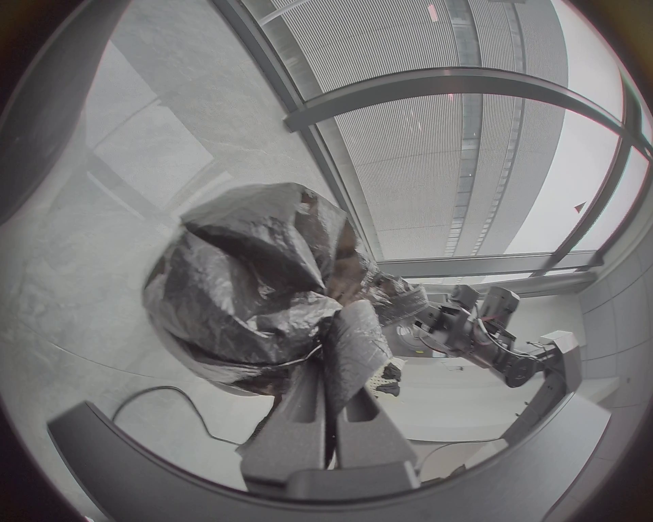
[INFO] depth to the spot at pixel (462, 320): 19.0 centimetres
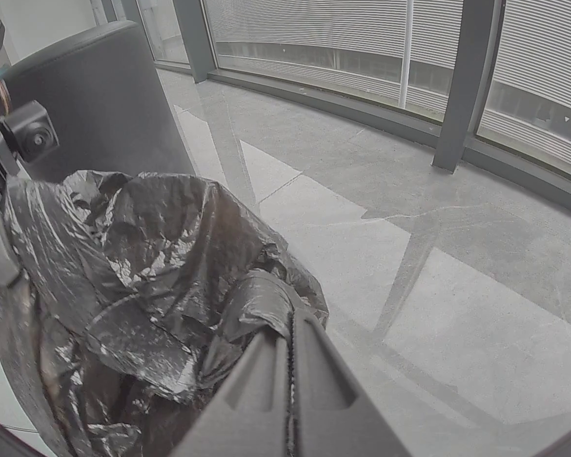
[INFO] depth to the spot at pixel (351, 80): 71.5 centimetres
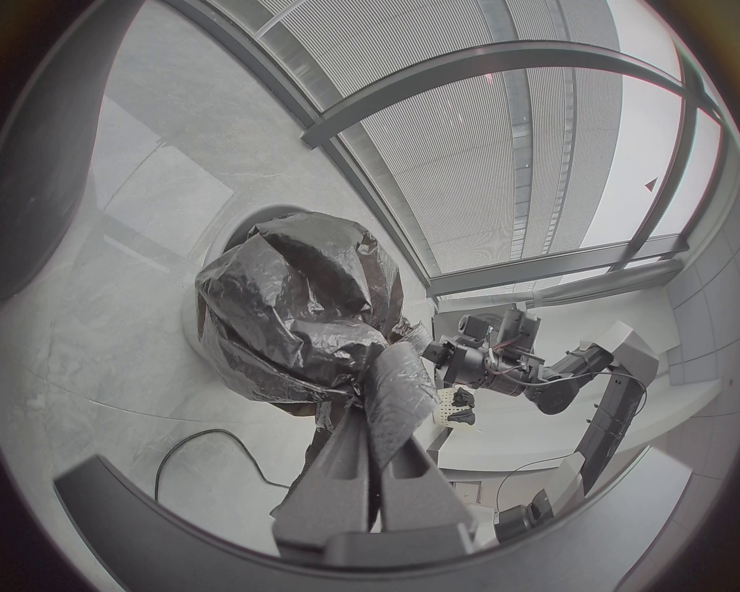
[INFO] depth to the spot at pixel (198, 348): 24.3 centimetres
